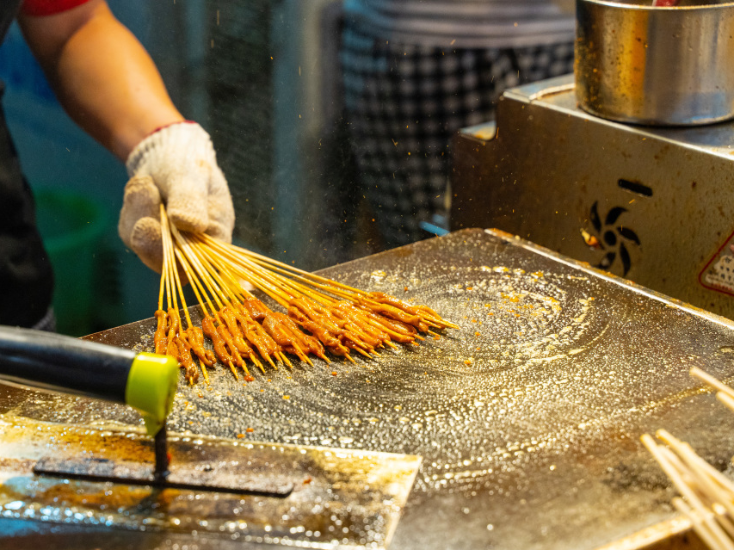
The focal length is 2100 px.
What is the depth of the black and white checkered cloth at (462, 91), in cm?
224.2
